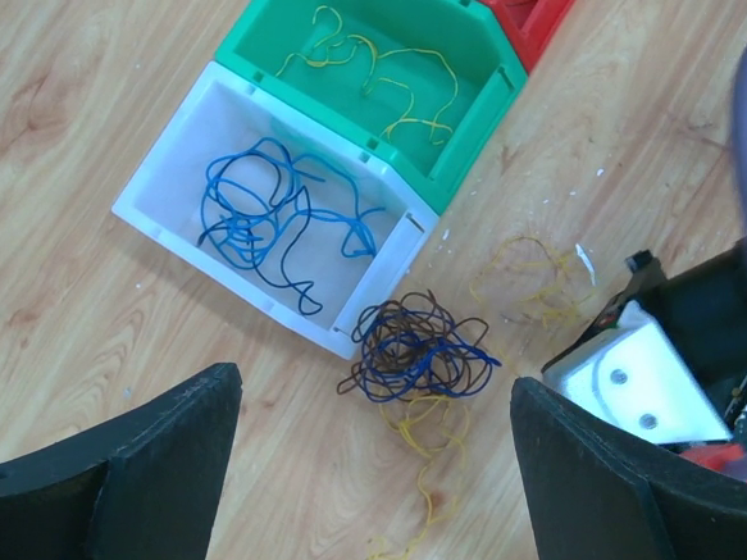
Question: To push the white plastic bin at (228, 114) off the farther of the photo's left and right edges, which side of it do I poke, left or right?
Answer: Left

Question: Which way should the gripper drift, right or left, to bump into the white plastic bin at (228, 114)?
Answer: Left

